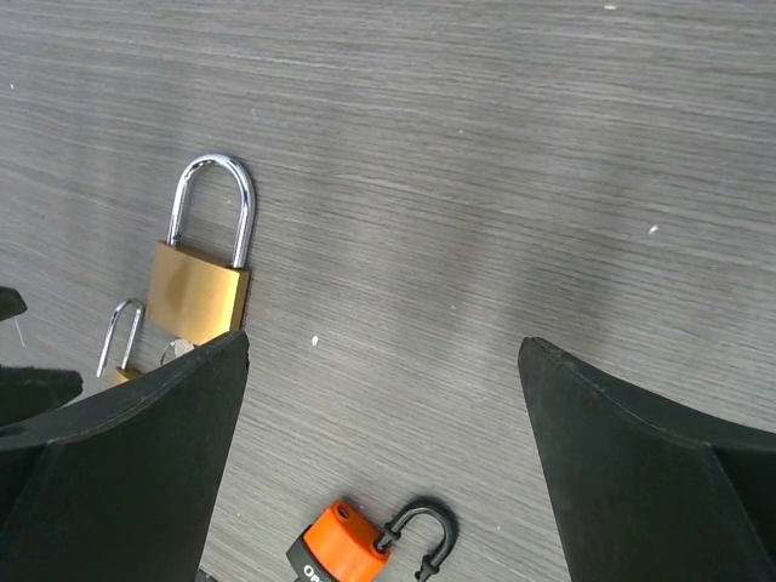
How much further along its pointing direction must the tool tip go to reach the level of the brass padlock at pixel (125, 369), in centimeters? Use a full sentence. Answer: The axial distance from the jaws to the brass padlock at pixel (125, 369) is 8.3 cm.
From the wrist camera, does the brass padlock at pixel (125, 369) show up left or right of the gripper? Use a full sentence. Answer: Relative to the end effector, the brass padlock at pixel (125, 369) falls on the left.
